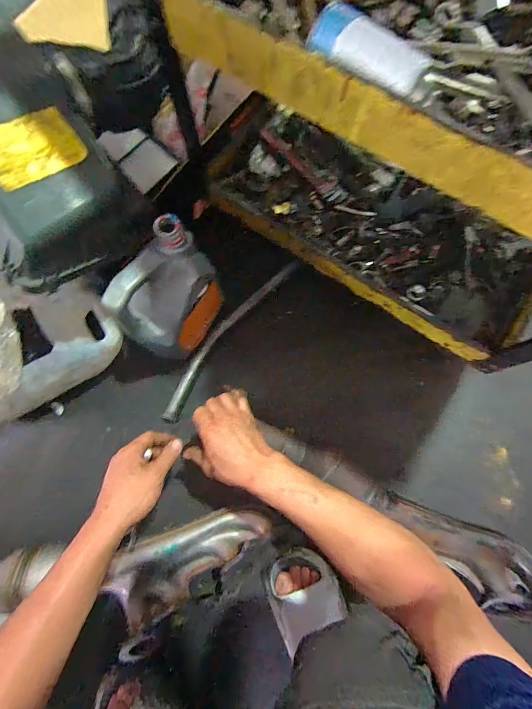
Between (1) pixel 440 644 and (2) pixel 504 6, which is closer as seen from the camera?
(1) pixel 440 644

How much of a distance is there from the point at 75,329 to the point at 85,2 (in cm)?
80.2

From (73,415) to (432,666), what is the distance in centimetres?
71.5

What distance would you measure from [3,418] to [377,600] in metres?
0.702

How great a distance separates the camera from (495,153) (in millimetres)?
304

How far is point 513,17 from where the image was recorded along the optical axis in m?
0.398

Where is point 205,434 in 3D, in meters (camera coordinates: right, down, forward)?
(-0.084, 0.113, 0.444)

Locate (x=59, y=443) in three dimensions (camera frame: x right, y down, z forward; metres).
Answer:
(-0.450, 0.195, 0.688)

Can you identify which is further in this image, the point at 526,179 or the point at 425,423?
the point at 425,423

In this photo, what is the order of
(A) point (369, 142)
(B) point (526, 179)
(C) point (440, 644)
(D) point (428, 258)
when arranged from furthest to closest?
(D) point (428, 258), (A) point (369, 142), (B) point (526, 179), (C) point (440, 644)

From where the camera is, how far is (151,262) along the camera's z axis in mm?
477

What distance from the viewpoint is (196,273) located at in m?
0.532

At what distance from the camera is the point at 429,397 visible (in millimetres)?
700

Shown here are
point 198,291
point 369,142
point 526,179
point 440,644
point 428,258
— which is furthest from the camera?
point 428,258

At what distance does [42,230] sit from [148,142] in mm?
347

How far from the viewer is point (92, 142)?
40.9 cm

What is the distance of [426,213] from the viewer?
2.210 ft

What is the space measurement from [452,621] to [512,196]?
41.0 centimetres

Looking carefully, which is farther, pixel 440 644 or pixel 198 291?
pixel 198 291

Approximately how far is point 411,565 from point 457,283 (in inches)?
20.63

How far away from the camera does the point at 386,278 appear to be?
0.649m

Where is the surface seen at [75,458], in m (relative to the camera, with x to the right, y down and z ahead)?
(-0.412, 0.226, 0.686)

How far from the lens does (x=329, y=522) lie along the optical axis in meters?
0.375
